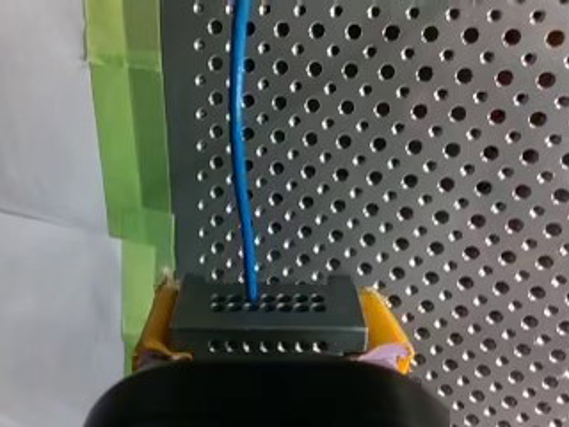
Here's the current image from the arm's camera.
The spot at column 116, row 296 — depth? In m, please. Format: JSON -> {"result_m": 0.402}
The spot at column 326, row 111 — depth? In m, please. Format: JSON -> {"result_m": 0.315}
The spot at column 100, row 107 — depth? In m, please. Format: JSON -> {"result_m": 0.348}
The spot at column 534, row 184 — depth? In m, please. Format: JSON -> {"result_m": 0.303}
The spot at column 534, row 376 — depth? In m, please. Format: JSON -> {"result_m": 0.343}
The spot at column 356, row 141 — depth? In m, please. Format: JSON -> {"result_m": 0.317}
